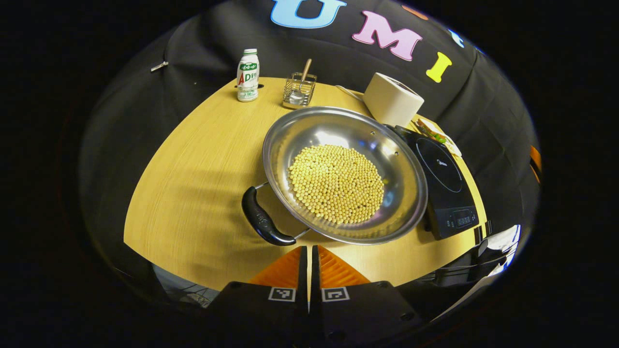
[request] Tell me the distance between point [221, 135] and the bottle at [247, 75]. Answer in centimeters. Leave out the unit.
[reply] 21.4
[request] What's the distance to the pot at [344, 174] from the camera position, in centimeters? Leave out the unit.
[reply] 27.3
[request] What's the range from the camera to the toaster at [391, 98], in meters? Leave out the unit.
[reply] 0.362
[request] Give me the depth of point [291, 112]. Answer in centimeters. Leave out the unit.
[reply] 25.0
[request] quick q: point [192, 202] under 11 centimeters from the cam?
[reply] No.
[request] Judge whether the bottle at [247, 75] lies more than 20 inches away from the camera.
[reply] No.
